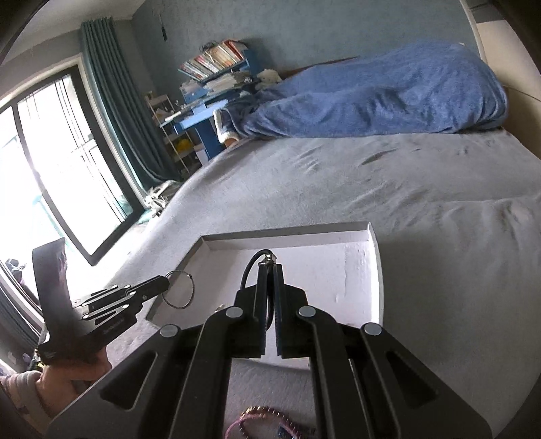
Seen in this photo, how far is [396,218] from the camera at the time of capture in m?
0.288

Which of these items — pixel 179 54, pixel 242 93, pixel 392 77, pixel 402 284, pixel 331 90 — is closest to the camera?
pixel 402 284

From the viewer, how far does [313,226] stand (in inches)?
11.24

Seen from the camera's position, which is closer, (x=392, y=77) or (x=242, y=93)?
(x=392, y=77)

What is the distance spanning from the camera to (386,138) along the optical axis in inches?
22.84

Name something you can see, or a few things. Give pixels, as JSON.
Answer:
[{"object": "pink cord bracelet", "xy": [267, 421]}]

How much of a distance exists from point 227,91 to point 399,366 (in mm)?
1386

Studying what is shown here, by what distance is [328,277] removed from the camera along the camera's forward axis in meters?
0.248

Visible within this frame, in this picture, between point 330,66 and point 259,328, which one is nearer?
point 259,328

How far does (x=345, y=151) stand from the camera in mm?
565

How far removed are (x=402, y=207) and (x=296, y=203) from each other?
0.701 feet

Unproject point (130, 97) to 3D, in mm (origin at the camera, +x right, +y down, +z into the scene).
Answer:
(-1357, -1228, 1441)

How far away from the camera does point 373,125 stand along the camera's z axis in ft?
2.186

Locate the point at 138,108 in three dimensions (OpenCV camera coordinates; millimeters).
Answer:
(-1297, -1139, 1557)

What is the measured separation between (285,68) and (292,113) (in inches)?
34.68

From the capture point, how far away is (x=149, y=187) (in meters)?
1.793

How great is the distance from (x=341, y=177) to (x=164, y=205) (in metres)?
1.420

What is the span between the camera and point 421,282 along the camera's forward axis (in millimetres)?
189
